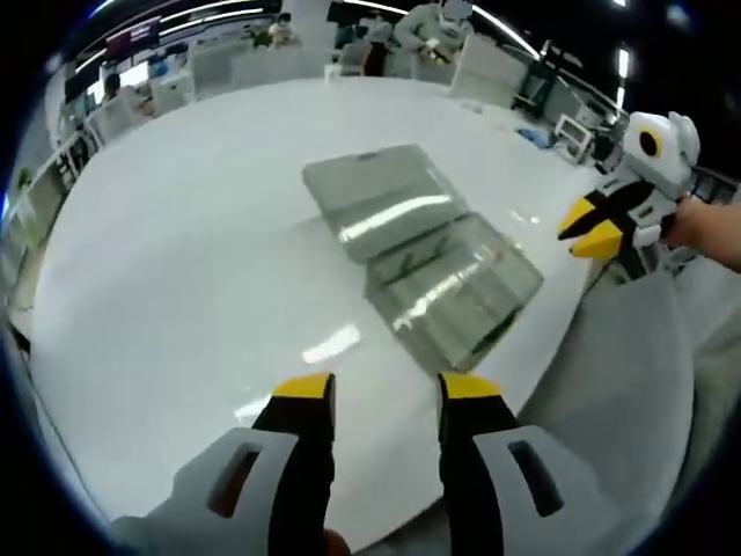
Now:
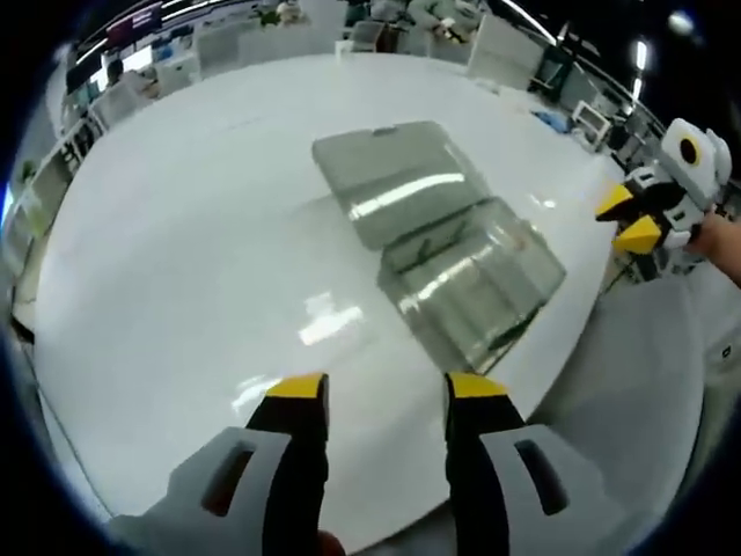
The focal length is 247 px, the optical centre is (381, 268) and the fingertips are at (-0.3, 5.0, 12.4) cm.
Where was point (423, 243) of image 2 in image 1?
[405, 257]
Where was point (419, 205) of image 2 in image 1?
[403, 224]
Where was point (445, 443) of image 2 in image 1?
[438, 443]
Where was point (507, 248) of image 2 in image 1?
[488, 261]
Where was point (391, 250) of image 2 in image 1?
[376, 264]
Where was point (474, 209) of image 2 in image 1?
[451, 224]
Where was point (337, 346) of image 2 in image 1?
[327, 355]
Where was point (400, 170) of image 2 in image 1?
[384, 192]
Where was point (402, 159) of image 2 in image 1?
[386, 181]
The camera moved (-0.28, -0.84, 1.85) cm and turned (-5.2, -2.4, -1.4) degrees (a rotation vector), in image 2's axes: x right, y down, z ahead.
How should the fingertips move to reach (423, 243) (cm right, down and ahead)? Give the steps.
Match in image 1: (405, 257)
Lens distortion: small
With the camera's turn undone = (405, 257) rotated by (5.2, 2.4, 1.4) degrees = (416, 235)
Disparity in y = 235 - 243 = -8 px, too small to triangulate
Estimated depth ≈ 21.5 cm
Right of the camera = (x - centre x) * depth / focal length = (423 - 381) * 21.5 / 247 = 3.7 cm
Down from the camera = (y - centre y) * depth / focal length = (243 - 268) * 21.5 / 247 = -2.2 cm
From the fingertips = (right, down, depth) - fingertips = (3.7, -2.2, 21.5) - (-0.3, 5.0, 12.4) = (4.0, -7.2, 9.1) cm
If I closed now, would that point be between the fingertips? no
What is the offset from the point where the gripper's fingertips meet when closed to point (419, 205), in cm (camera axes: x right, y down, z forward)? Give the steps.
Match in image 1: (403, 224)
Lens distortion: small
With the camera's turn undone = (403, 224) rotated by (5.2, 2.4, 1.4) degrees = (415, 201)
Disparity in x = 415 - 419 = -4 px, too small to triangulate
Estimated depth ≈ 22.2 cm
Right of the camera ≈ 3.6 cm
Down from the camera ≈ -5.8 cm
From the fingertips = (right, down, depth) - fingertips = (3.6, -5.8, 22.2) - (-0.3, 5.0, 12.4) = (3.9, -10.8, 9.8) cm
If I closed now, would that point be between the fingertips? no
